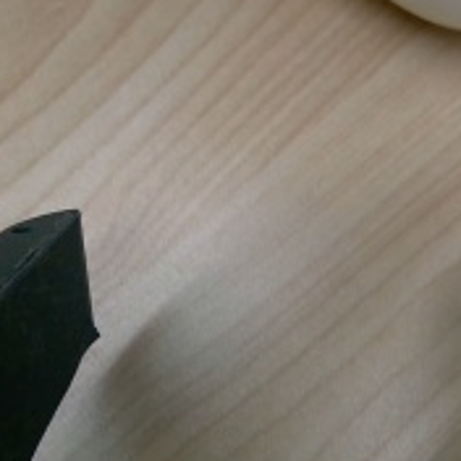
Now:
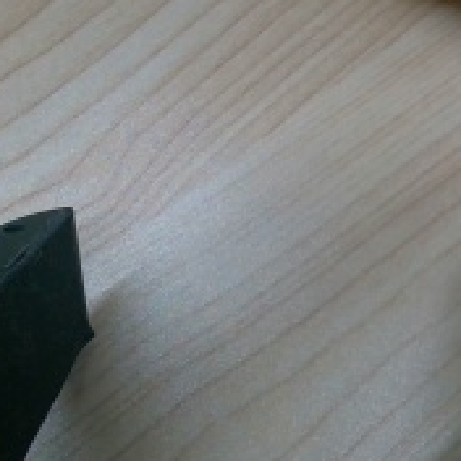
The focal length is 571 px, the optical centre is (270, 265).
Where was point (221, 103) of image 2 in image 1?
[208, 149]
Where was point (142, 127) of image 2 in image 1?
[135, 178]
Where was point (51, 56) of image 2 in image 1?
[45, 114]
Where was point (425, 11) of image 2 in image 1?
[402, 41]
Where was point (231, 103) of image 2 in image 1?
[218, 148]
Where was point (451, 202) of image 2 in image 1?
[435, 232]
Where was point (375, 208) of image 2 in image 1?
[361, 243]
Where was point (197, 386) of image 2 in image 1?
[199, 428]
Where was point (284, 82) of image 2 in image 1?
[268, 123]
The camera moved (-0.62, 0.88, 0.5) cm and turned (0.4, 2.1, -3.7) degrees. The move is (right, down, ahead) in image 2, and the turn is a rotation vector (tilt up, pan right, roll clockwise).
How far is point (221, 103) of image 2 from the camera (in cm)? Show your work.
In image 1: (208, 149)
Lens distortion: small
With the camera's turn undone = (208, 149) rotated by (-0.4, -2.1, 3.7) degrees = (194, 148)
Shift in y = 148 − 103 = 45 px
Pixels from centre = 148 − 265 = -117 px
Depth = (focal length × move down − pixels from centre × move ahead) ÷ shift = (571 × 0.88 − (-117) × 0.5) ÷ 45 = (502.48 − (-58.5)) ÷ 45 = 560.98 ÷ 45 = 12.5 cm
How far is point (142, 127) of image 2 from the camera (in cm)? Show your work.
In image 1: (135, 178)
Lens distortion: small
With the camera's turn undone = (135, 178) rotated by (-0.4, -2.1, 3.7) degrees = (119, 172)
Shift in y = 172 − 127 = 45 px
Pixels from centre = 172 − 265 = -93 px
Depth = (focal length × move down − pixels from centre × move ahead) ÷ shift = (571 × 0.88 − (-93) × 0.5) ÷ 45 = (502.48 − (-46.5)) ÷ 45 = 548.98 ÷ 45 = 12.2 cm
